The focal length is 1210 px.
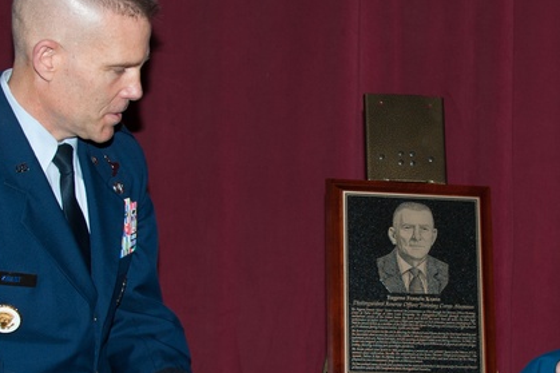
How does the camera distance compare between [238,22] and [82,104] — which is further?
[238,22]

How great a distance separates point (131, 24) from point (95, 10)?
0.27 feet

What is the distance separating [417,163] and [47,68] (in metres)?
1.11

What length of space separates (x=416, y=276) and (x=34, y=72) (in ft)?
3.67

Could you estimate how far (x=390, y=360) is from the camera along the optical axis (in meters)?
3.06

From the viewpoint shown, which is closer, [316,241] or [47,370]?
[47,370]

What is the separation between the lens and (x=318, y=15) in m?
3.73

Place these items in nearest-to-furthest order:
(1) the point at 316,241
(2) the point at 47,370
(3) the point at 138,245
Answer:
(2) the point at 47,370 → (3) the point at 138,245 → (1) the point at 316,241

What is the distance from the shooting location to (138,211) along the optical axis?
288 centimetres

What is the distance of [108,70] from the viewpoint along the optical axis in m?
2.62

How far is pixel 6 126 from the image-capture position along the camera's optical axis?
2557 mm

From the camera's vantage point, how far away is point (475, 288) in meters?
3.18

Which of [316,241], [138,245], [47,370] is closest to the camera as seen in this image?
[47,370]

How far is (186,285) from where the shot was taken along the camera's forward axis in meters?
3.59

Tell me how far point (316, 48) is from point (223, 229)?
0.62m

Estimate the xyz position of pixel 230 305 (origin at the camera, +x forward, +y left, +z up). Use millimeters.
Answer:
(3585, 146, -352)

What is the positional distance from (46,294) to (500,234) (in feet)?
5.54

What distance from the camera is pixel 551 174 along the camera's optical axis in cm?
372

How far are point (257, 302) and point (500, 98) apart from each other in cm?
98

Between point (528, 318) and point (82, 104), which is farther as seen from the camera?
point (528, 318)

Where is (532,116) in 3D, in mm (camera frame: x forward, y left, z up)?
(3744, -787, 218)

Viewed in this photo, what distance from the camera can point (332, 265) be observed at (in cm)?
314

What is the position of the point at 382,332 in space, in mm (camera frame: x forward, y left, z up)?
(3088, -264, -375)
